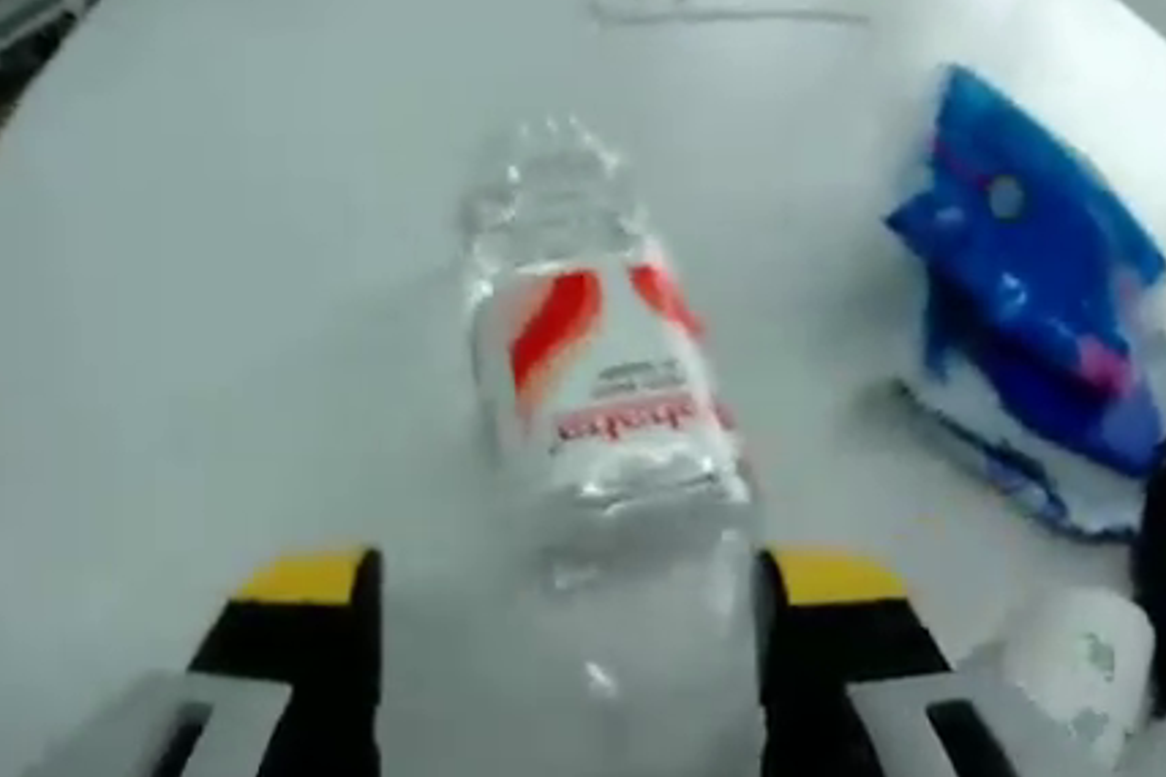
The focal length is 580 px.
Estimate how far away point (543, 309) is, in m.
0.117
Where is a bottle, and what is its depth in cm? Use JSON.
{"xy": [619, 451], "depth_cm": 10.2}
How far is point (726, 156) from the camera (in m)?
0.235
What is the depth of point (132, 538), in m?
0.129
